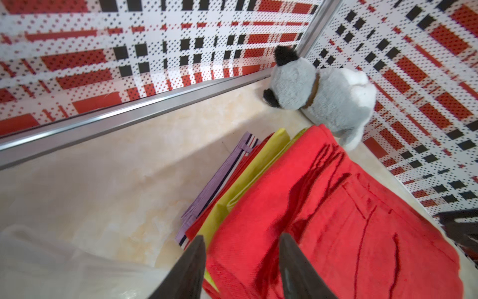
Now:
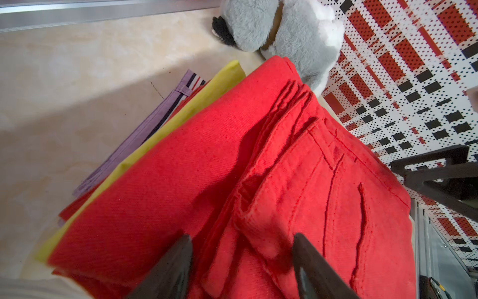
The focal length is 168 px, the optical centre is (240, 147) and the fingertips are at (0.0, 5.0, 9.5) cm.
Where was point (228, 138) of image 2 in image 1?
[281, 191]
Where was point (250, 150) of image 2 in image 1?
[296, 200]
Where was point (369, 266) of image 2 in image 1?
out of view
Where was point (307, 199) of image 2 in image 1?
[341, 242]
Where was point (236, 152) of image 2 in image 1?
[287, 200]
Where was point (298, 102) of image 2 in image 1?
[333, 161]
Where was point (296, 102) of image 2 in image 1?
[331, 162]
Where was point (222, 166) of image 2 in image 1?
[278, 211]
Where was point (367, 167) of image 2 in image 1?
[403, 218]
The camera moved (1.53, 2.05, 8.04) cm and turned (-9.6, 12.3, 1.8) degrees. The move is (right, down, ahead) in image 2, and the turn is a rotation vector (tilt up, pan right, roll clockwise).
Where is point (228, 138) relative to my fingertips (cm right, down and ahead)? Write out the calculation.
Same point in image 1: (281, 191)
Lens distortion: small, but non-square pixels can throw off triangulation
Estimated depth ≈ 12.8 cm
Right of the camera = (x - centre x) * depth / focal length = (228 - 240) * 12.8 / 168 = -0.9 cm
Down from the camera = (y - centre y) * depth / focal length = (138 - 147) * 12.8 / 168 = -0.7 cm
Offset = (right, down, depth) - fingertips = (-0.9, -0.7, 12.8) - (0.0, 5.0, 9.5) = (-0.9, -5.7, 3.3) cm
Between the fingers? no
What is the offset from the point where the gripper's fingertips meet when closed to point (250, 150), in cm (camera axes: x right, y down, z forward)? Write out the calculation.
Same point in image 1: (296, 200)
Lens distortion: small, but non-square pixels can throw off triangulation
Estimated depth ≈ 13.4 cm
Right of the camera = (x - centre x) * depth / focal length = (250 - 240) * 13.4 / 168 = 0.8 cm
Down from the camera = (y - centre y) * depth / focal length = (150 - 147) * 13.4 / 168 = 0.2 cm
Offset = (right, down, depth) - fingertips = (0.8, 0.2, 13.4) - (0.0, 5.0, 9.5) = (0.8, -4.8, 3.9) cm
Between the fingers? no
